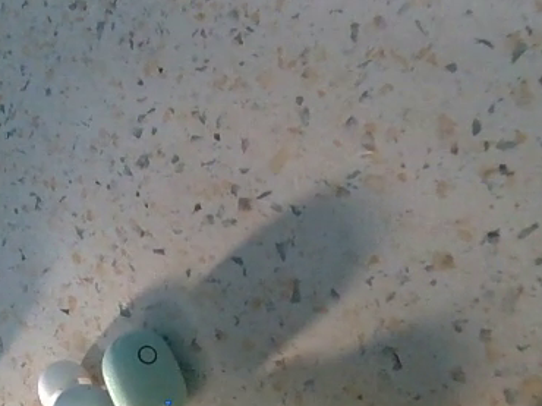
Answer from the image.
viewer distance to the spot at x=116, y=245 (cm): 13.5
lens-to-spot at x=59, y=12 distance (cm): 14.7
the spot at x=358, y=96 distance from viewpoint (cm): 10.8
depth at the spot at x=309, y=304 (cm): 11.0
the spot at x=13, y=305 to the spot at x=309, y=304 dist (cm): 8.8
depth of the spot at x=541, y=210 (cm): 9.3
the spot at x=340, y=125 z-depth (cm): 10.9
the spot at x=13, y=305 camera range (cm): 15.2
